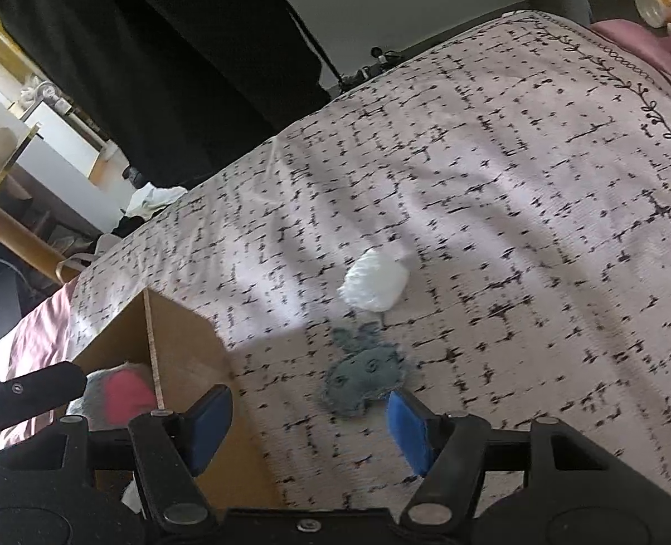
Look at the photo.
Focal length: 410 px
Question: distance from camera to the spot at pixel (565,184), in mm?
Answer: 276 millimetres

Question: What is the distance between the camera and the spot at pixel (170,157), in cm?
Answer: 79.6 centimetres

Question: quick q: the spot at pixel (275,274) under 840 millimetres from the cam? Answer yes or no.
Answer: yes

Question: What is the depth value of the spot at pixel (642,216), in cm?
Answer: 23.0 centimetres

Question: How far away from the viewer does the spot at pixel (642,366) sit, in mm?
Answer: 186 millimetres

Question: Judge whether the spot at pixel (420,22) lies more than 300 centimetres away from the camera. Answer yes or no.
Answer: no

